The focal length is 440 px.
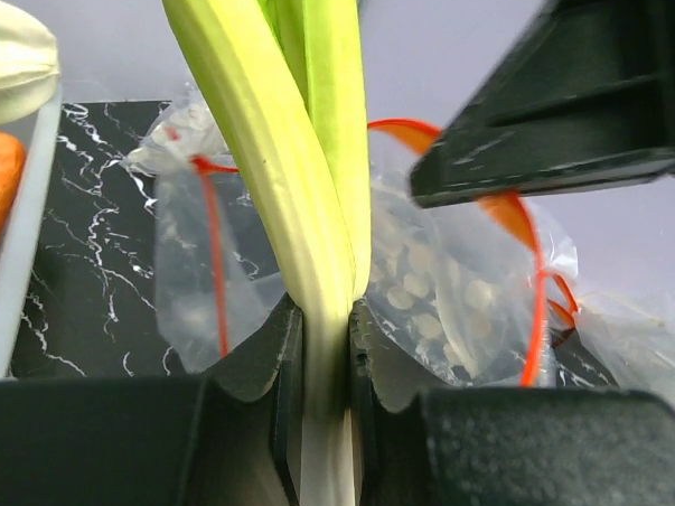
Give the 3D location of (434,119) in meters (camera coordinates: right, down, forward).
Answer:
(0.157, -0.215, 0.703)

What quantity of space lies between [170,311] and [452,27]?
570mm

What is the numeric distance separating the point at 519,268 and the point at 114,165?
43.4 cm

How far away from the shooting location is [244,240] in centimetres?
46.2

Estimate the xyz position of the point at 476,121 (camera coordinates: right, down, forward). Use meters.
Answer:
(0.048, -0.046, 0.151)

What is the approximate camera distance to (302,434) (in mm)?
122

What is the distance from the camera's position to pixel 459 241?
424 millimetres

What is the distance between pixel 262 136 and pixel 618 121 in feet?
0.352

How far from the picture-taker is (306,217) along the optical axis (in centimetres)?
11.3

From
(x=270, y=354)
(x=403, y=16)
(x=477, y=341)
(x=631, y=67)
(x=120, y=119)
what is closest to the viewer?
(x=270, y=354)

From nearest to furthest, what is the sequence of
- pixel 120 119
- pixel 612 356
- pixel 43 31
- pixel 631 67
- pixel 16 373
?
pixel 631 67
pixel 16 373
pixel 43 31
pixel 612 356
pixel 120 119

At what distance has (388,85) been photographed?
74.0cm

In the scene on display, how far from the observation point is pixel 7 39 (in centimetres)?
29.4

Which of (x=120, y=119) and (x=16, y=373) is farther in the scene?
(x=120, y=119)

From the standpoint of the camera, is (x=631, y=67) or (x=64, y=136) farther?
(x=64, y=136)

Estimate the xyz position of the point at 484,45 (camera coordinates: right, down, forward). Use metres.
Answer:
(0.211, -0.298, 0.625)

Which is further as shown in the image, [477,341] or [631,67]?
[477,341]

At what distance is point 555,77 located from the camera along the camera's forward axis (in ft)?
0.462

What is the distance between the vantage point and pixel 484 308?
1.302 ft

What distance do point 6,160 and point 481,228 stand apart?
0.391 meters

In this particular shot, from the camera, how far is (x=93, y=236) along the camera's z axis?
1.274 ft

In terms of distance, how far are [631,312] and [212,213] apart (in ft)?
1.488

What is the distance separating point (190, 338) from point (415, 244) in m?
0.238
